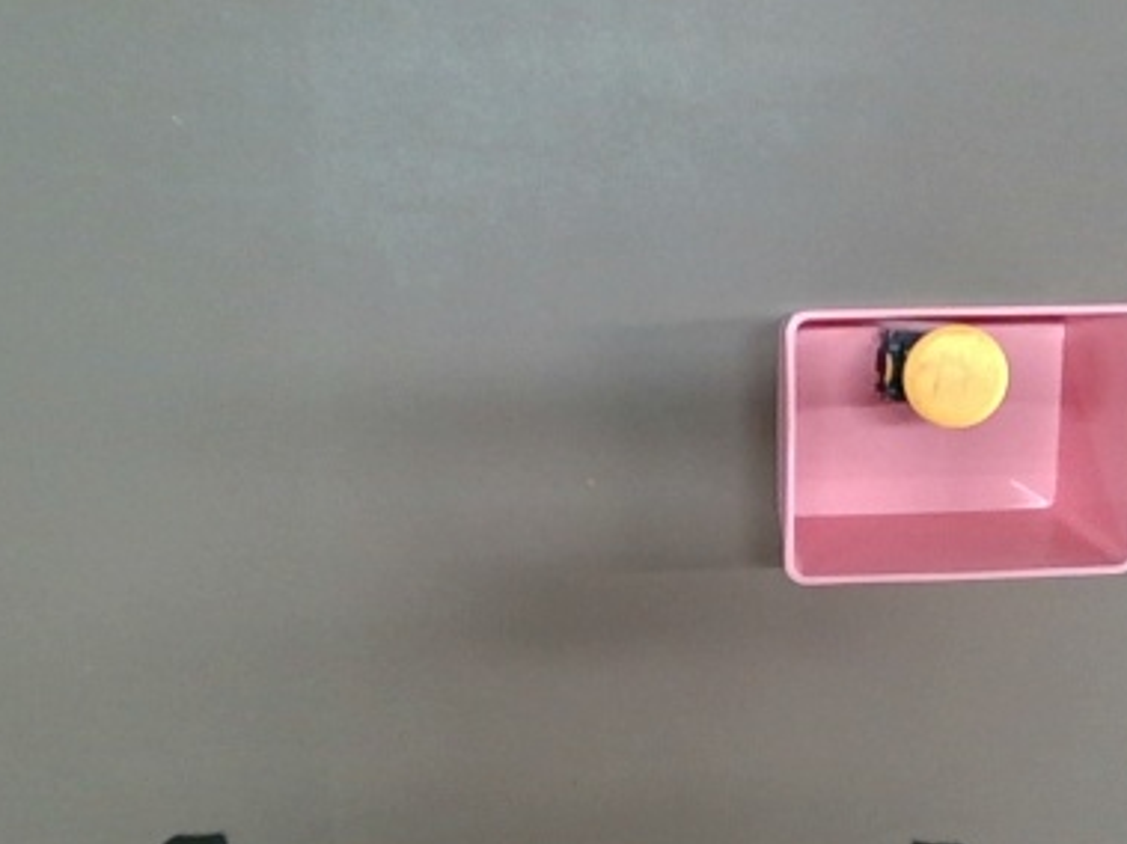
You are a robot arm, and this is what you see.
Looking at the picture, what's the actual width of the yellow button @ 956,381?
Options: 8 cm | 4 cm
4 cm
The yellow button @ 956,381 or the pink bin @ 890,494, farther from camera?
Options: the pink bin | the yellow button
the pink bin
